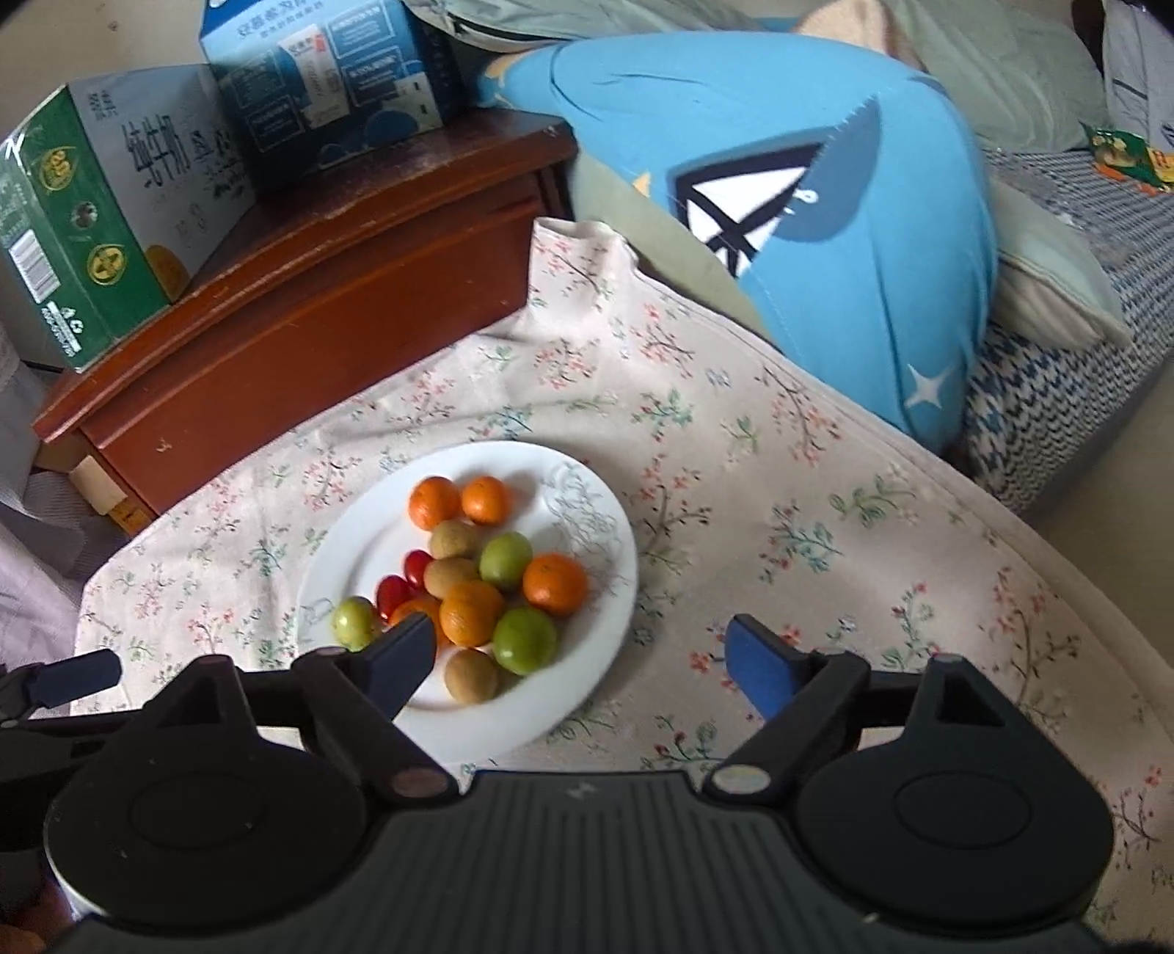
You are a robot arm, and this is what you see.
<question>Estimate the true distance between the blue shark cushion at pixel column 829, row 173 and the green fruit at pixel column 523, row 634.</question>
<answer>roughly 9.1 inches</answer>
<question>Determine the physical width of the tangerine at pixel column 556, row 584.</question>
<answer>roughly 1.3 inches</answer>
<question>Which sits further from the lens, the green fruit at pixel column 523, row 634 or the cloth at pixel column 768, row 498?</question>
<answer>the cloth</answer>
<question>Estimate the camera's range to the white plate.</question>
<answer>roughly 12.2 inches</answer>
<question>What's the camera depth reading for the blue shark cushion at pixel column 829, row 173?</question>
<answer>roughly 6.2 inches</answer>
<question>I'm curious how wide the green fruit at pixel column 523, row 634 is.</question>
<answer>roughly 1.2 inches</answer>
